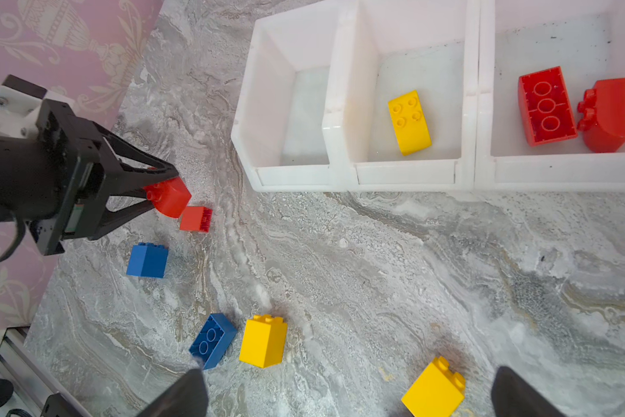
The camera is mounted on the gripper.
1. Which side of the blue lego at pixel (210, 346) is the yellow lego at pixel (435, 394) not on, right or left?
left
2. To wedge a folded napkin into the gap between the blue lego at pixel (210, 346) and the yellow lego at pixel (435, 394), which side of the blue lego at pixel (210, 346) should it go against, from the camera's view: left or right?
right
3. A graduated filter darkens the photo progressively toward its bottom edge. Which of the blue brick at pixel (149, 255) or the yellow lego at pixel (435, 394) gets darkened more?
the yellow lego
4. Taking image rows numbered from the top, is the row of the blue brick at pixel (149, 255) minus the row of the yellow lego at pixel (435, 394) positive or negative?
negative
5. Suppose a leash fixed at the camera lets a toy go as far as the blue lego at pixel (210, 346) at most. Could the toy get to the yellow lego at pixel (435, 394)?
yes
